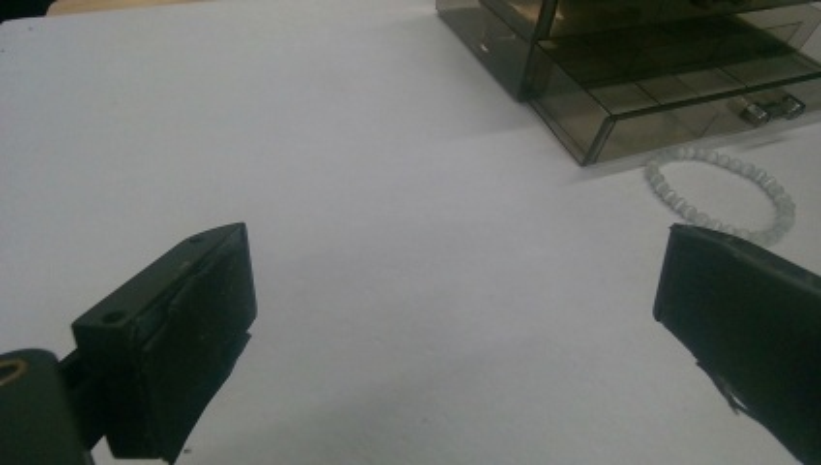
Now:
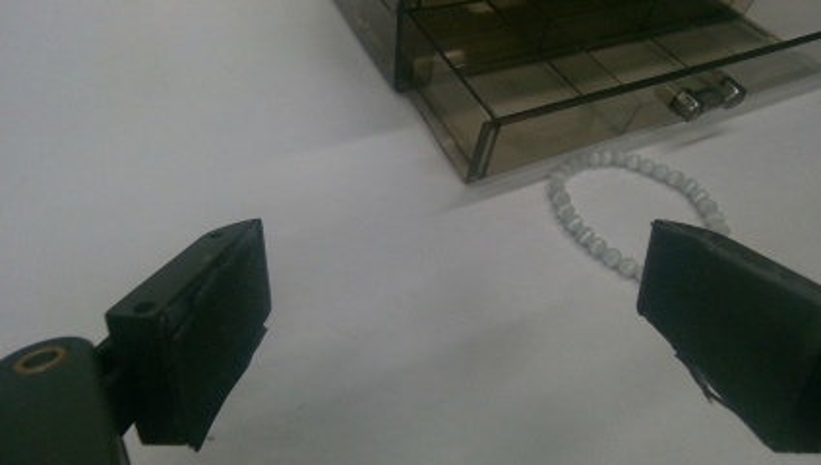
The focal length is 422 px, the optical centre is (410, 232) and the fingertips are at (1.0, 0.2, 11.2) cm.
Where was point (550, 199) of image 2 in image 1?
[648, 179]
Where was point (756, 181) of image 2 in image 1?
[816, 174]
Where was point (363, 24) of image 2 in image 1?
[486, 50]
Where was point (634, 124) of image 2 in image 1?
[710, 131]
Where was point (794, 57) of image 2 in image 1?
out of view
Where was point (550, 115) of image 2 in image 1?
[649, 116]
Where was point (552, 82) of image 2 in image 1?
[639, 97]
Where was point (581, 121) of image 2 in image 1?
[667, 126]
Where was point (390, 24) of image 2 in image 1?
[519, 49]
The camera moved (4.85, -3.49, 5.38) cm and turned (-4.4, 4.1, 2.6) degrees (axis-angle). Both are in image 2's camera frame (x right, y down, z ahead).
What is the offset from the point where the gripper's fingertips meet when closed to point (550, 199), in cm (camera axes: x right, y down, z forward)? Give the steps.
In image 1: (648, 179)
Lens distortion: small
Corrected for the turn = (648, 179) rotated by (4.4, -4.1, -2.6) degrees = (609, 138)
Parallax in y = 138 − 199 = -61 px
Pixels from centre = 138 − 232 = -94 px
Depth = (focal length × move down − pixels from centre × move ahead) ÷ parallax = (422 × (-3.49) − (-94) × 5.38) ÷ (-61) = (-1472.78 − (-505.72)) ÷ (-61) = -967.06 ÷ (-61) = 15.9 cm
Right of the camera = (x − centre x) × depth ÷ focal length = (550 − 410) × 15.9 ÷ 422 = 5.3 cm
Down from the camera = (y − centre y) × depth ÷ focal length = (199 − 232) × 15.9 ÷ 422 = -1.2 cm
Offset = (right, down, depth) − fingertips = (5.3, -1.2, 15.9) − (1.0, 0.2, 11.2) = (4.3, -1.4, 4.7) cm
If I closed now, would that point be between the fingertips? no
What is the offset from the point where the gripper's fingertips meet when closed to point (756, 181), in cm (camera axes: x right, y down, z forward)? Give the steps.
In image 1: (816, 174)
Lens distortion: small
Corrected for the turn = (816, 174) rotated by (4.4, -4.1, -2.6) degrees = (763, 128)
Parallax in y = 128 − 181 = -53 px
Pixels from centre = 128 − 232 = -104 px
Depth = (focal length × move down − pixels from centre × move ahead) ÷ parallax = (422 × (-3.49) − (-104) × 5.38) ÷ (-53) = (-1472.78 − (-559.52)) ÷ (-53) = -913.26 ÷ (-53) = 17.2 cm
Right of the camera ≈ 14.3 cm
Down from the camera ≈ -2.1 cm
Offset = (right, down, depth) − fingertips = (14.3, -2.1, 17.2) − (1.0, 0.2, 11.2) = (13.3, -2.3, 6.0) cm
If I closed now, would that point be between the fingertips? no
